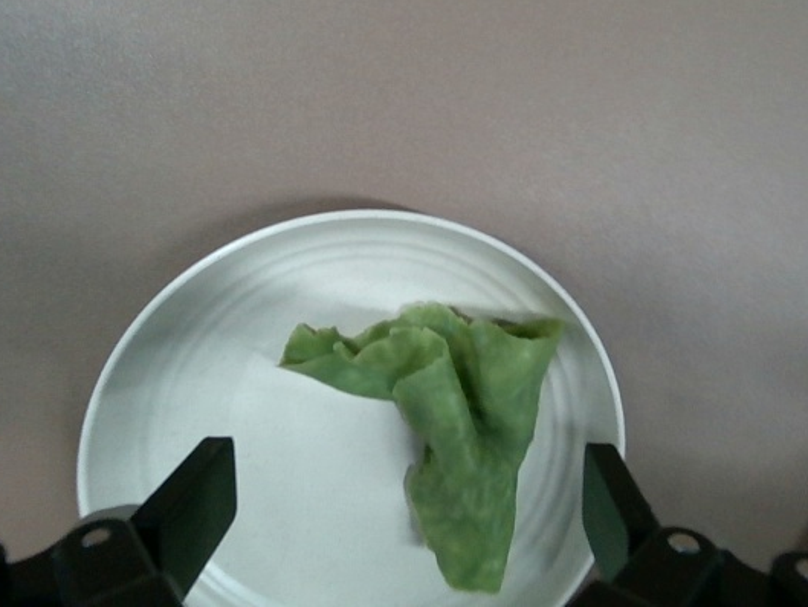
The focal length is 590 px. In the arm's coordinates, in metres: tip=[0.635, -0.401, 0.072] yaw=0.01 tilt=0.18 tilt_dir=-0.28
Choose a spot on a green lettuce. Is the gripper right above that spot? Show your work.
Green lettuce: at (462, 376)
Going straight down, the gripper lands at: (393, 393)
Error right in the picture ≈ 0.025 m
Error up in the picture ≈ 0.006 m
Picture right, in the arm's axes = (cos(yaw), sin(yaw)) = (cos(0.01), sin(0.01)) = (1.000, 0.010)
Picture up, in the arm's axes = (-sin(yaw), cos(yaw)) = (-0.010, 1.000)
Move = error right × picture right + error up × picture up = 0.025 × (1.000, 0.010) + 0.006 × (-0.010, 1.000) = (0.025, 0.006) m
New position = tip + move = (0.635, -0.401) + (0.025, 0.006) = (0.660, -0.395) m
Length of the move = √(0.025² + 0.006²) = 0.026 m
Lined up (within 0.02 m)? 0.026 ≥ 0.02, so no
